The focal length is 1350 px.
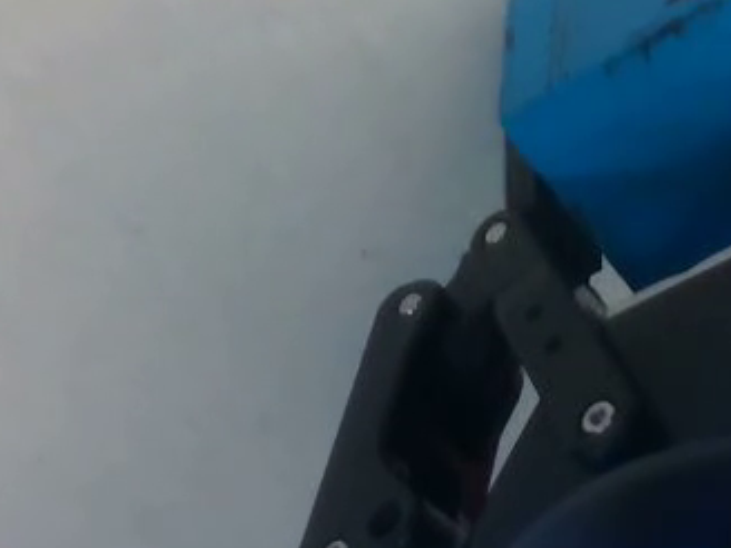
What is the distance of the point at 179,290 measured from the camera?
0.356m

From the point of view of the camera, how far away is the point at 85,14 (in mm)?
318

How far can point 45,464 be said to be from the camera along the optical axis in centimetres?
39.0

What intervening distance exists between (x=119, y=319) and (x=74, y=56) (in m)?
0.074

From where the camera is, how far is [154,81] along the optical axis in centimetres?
32.5

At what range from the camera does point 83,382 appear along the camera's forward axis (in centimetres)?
37.4

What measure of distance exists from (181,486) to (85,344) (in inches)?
2.07

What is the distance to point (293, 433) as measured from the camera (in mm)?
378

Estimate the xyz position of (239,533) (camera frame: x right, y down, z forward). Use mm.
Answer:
(-36, 75, 399)

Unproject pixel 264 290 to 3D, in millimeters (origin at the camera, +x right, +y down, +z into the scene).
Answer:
(-26, 4, 354)

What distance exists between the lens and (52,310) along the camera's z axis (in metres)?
0.363

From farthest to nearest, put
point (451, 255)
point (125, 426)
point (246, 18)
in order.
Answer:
point (125, 426) → point (451, 255) → point (246, 18)

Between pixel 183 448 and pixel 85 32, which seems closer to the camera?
pixel 85 32

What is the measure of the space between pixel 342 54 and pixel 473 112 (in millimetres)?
34

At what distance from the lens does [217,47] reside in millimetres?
319

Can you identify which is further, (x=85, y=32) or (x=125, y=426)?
(x=125, y=426)

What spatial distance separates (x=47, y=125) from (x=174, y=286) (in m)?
0.052

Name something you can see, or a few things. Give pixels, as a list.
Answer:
- blue block (647,103)
